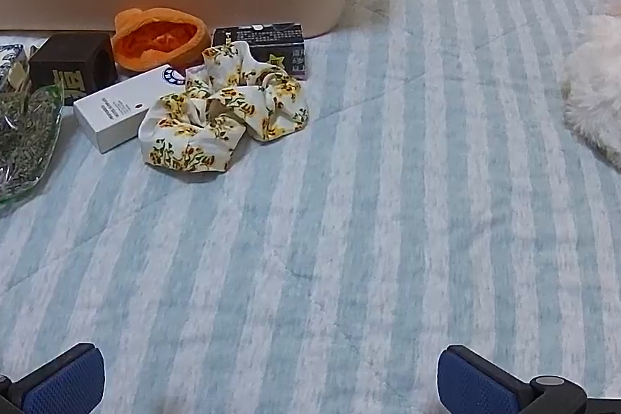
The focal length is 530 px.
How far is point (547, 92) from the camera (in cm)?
31.4
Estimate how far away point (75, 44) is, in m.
0.28
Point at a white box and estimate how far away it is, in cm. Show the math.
Position in the image: (127, 108)
Edge pixels: (81, 131), (183, 85)
Size in pixels = sqrt((183 - 81)^2 + (131 - 85)^2) = 112 px
True size: about 6.0 cm
Distance from the camera = focal length * true size / size in pixels = 530 * 6.0 / 112 = 28.4 cm
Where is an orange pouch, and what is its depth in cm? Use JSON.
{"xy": [159, 38], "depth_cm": 29.8}
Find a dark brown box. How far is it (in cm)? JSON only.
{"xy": [73, 60], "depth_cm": 26.5}
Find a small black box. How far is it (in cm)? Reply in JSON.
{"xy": [263, 39], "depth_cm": 28.2}
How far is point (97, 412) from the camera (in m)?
0.20
